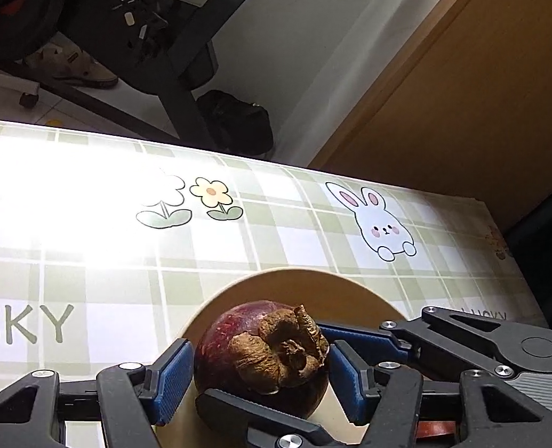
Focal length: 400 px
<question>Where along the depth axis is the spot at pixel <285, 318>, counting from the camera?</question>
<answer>14.4 cm.</answer>
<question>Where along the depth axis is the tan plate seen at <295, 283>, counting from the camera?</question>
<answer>22.2 cm.</answer>
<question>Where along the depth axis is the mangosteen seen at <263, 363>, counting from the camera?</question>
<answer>13.2 cm.</answer>
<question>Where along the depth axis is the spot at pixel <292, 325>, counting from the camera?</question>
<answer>14.3 cm.</answer>
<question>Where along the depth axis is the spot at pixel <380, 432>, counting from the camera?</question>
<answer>6.8 cm.</answer>
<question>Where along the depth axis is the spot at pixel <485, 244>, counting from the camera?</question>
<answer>45.9 cm.</answer>
